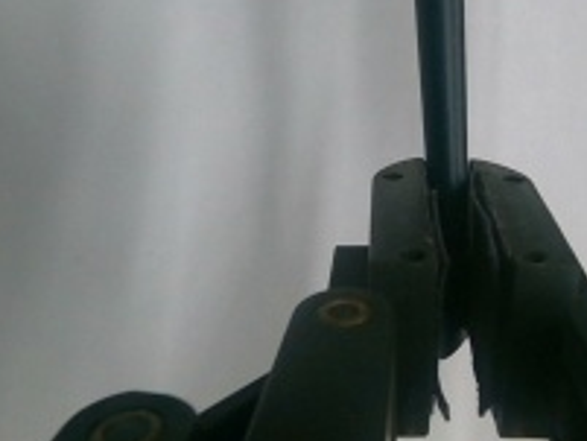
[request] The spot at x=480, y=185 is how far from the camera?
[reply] Around 3.8 inches.
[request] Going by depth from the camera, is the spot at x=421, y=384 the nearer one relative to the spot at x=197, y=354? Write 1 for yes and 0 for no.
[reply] 1
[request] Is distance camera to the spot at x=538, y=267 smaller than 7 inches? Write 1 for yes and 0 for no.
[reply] 1
